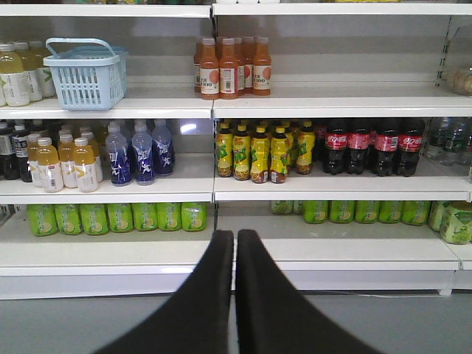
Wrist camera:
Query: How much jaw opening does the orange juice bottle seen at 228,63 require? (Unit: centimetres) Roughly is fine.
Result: 6
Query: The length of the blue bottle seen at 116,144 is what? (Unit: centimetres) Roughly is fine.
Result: 22
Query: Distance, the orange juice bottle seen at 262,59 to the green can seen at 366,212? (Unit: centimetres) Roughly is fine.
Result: 66
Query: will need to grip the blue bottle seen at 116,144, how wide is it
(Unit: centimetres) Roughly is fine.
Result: 6
